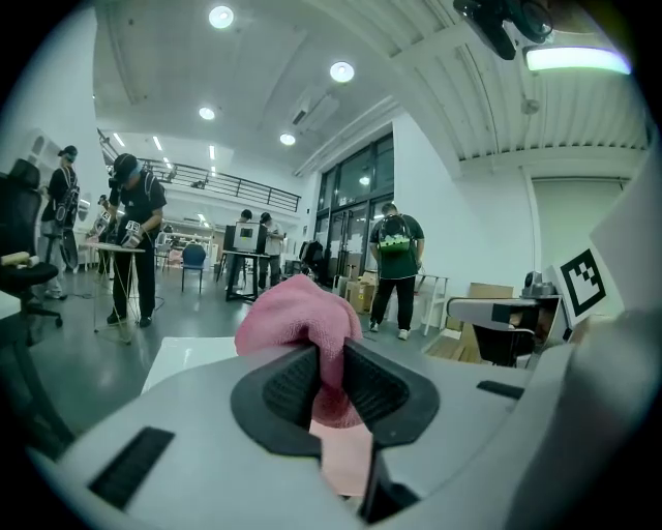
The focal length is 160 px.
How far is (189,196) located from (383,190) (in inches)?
209.70

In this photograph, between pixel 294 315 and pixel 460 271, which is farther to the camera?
pixel 460 271

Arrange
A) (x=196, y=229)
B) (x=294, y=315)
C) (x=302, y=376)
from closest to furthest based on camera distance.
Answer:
1. (x=302, y=376)
2. (x=294, y=315)
3. (x=196, y=229)

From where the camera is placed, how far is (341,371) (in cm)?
9.5

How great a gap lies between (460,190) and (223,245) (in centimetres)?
388.1

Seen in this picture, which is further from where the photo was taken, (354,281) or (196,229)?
(196,229)

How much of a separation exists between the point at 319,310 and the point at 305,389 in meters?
0.052

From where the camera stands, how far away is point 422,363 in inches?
2.40

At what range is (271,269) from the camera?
300.6 centimetres

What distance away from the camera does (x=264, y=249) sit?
235.7 centimetres

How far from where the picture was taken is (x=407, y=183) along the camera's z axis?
2715 mm

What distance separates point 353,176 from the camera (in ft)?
14.044

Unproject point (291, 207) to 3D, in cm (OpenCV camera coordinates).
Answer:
(-138.1, -207.0, 570.1)

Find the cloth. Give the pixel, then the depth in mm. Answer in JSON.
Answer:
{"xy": [294, 310], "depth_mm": 104}

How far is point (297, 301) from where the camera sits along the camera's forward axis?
0.360 feet

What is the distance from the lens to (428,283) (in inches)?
78.28

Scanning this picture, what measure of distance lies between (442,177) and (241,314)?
3.750 m

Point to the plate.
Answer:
(347,460)

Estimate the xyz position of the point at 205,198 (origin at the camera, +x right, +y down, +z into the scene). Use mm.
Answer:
(-3648, -1907, 3807)
